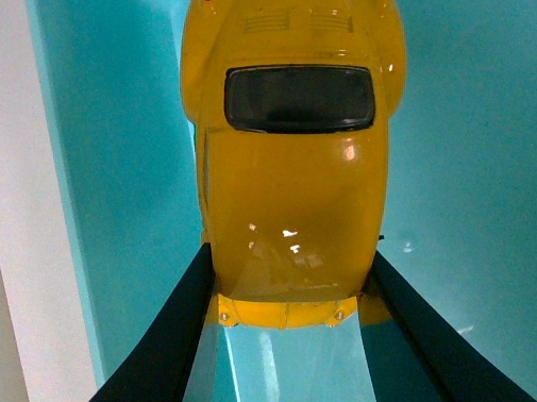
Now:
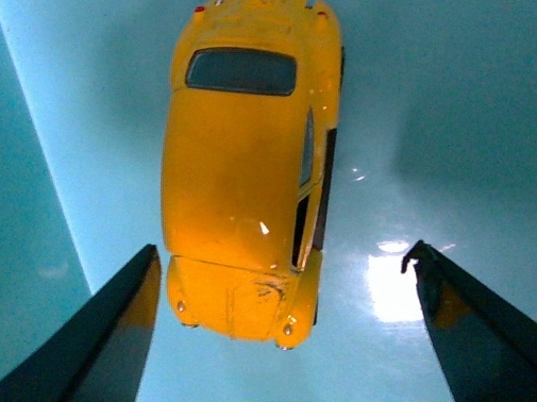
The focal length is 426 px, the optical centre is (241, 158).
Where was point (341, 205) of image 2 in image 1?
[396, 266]
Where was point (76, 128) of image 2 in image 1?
hidden
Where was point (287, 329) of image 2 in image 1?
moved
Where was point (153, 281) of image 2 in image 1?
on the gripper
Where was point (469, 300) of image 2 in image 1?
on the gripper
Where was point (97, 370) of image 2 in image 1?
on the gripper
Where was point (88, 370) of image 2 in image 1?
on the gripper
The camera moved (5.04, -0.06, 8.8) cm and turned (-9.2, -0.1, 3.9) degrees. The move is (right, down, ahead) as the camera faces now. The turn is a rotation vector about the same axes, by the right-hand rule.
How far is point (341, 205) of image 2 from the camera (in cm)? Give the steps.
In image 1: (396, 266)
Lens distortion: small
Without the rotation = (396, 266) rotated by (9.2, 0.1, -3.9) degrees = (397, 185)
Shift in x = 397 - 341 = 56 px
Pixels from centre = 397 - 241 = 156 px
Depth = (focal length × move right - pixels from centre × move ahead) / shift = (426 × 5.04 - 156 × 8.8) / 56 = (2147.04 - 1372.8) / 56 = 774.24 / 56 = 13.8 cm
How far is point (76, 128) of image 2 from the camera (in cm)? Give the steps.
In image 1: hidden, so can't triangulate
Depth by eye ≈ 15.5 cm
